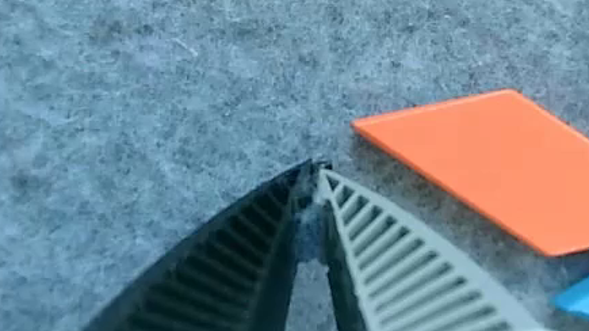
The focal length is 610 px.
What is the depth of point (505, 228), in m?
0.123
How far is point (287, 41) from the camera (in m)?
0.134
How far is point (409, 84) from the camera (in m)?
0.134
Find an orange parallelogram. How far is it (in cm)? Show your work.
Position in the image: (501, 153)
Edge pixels: (497, 222), (562, 122)
Size in the image = √((562 − 497)² + (222 − 122)²) = 119 px
Actual size ≈ 2.4 cm
Depth = focal length × actual size / size in the image = 610 × 2.4 / 119 = 12.3 cm
